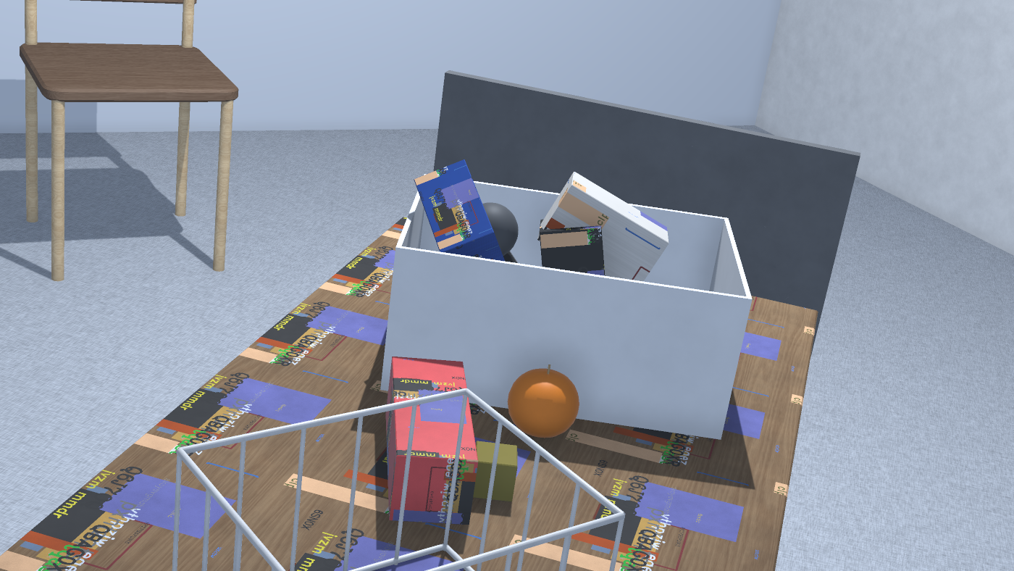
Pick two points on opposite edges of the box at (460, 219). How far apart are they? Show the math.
Actual span ~ 6.1 cm
Opposite edges: (433, 230), (484, 210)
Apparent span = sqrt((484 - 433)**2 + (230 - 210)**2) = 55 px
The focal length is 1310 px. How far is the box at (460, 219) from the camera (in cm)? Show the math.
Depth = focal length * actual span / apparent span = 1310 * 6.1 / 55 = 145.3 cm
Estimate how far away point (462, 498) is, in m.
1.214
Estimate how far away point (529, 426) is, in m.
1.370
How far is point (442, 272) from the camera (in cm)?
139.4
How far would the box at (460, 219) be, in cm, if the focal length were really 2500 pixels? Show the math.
Depth = focal length * actual span / apparent span = 2500 * 6.1 / 55 = 277.3 cm
